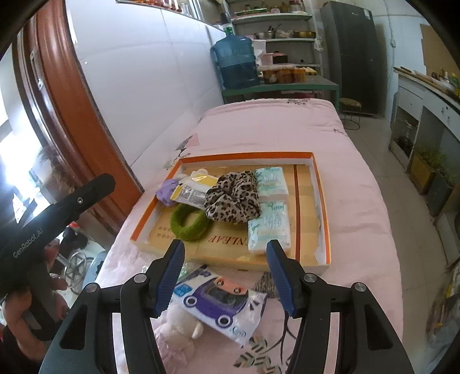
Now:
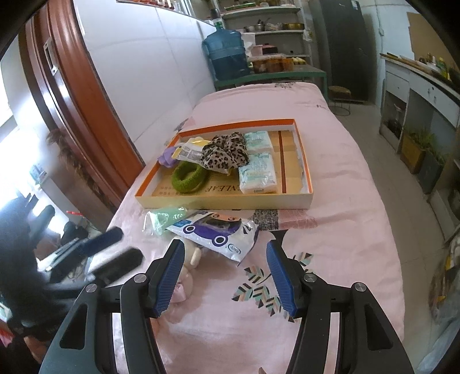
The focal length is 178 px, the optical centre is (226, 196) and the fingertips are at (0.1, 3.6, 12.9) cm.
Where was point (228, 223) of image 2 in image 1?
[234, 297]
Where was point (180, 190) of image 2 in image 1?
[180, 238]
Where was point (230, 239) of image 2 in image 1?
[235, 320]
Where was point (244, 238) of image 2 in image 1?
[250, 316]
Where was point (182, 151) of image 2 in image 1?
[183, 191]
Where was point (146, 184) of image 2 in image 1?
[141, 225]
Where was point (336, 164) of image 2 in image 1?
[357, 214]
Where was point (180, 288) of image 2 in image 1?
[181, 355]
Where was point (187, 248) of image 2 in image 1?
[188, 322]
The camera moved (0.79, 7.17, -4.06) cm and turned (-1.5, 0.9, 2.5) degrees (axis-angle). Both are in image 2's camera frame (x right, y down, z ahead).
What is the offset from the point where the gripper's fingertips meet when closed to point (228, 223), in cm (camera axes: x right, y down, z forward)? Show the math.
In image 1: (234, 297)
Lens distortion: too large to triangulate
Estimated depth ~ 21.3 cm
Right of the camera = (x - centre x) * depth / focal length = (228 - 226) * 21.3 / 178 = 0.2 cm
Down from the camera = (y - centre y) * depth / focal length = (223 - 196) * 21.3 / 178 = 3.2 cm
From the fingertips = (right, down, depth) - fingertips = (0.2, 3.2, 21.3) - (0.1, 3.6, 12.9) = (0.1, -0.4, 8.4) cm
Would the fingertips close on that exact spot? no
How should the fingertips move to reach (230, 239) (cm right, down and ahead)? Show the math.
In image 1: (235, 320)
Lens distortion: too large to triangulate
Estimated depth ~ 18.7 cm
Right of the camera = (x - centre x) * depth / focal length = (230 - 226) * 18.7 / 178 = 0.4 cm
Down from the camera = (y - centre y) * depth / focal length = (239 - 196) * 18.7 / 178 = 4.5 cm
From the fingertips = (right, down, depth) - fingertips = (0.4, 4.5, 18.7) - (0.1, 3.6, 12.9) = (0.3, 0.9, 5.8) cm
Would the fingertips close on that exact spot? no
